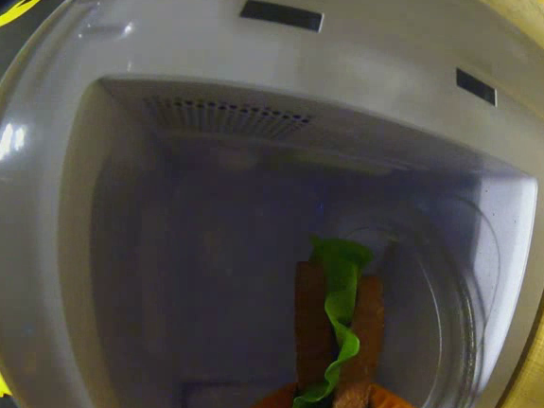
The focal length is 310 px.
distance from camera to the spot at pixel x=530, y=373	109 mm
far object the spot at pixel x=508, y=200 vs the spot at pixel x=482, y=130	the spot at pixel x=508, y=200
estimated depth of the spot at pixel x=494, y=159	99 mm
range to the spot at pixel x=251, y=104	91 mm
